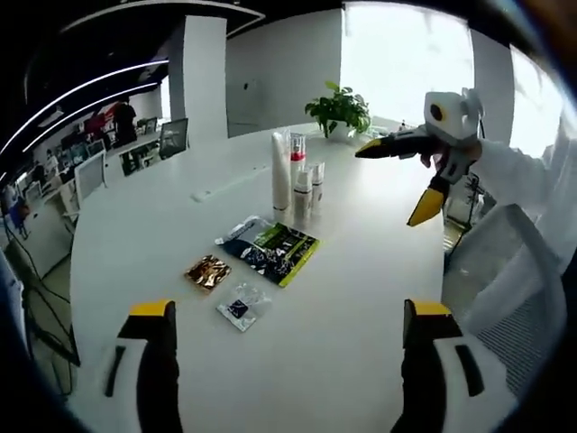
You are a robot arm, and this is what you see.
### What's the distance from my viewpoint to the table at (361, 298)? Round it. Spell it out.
twenty-five centimetres

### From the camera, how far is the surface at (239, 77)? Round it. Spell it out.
two hundred seventy-five centimetres

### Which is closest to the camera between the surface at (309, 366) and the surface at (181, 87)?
the surface at (309, 366)

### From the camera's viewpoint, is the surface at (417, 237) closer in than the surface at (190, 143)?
yes

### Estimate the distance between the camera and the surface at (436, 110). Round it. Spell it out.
fifteen centimetres

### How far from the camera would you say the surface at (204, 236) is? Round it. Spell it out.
thirty-five centimetres

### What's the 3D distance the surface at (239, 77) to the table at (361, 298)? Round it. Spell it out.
three hundred eighty-five centimetres

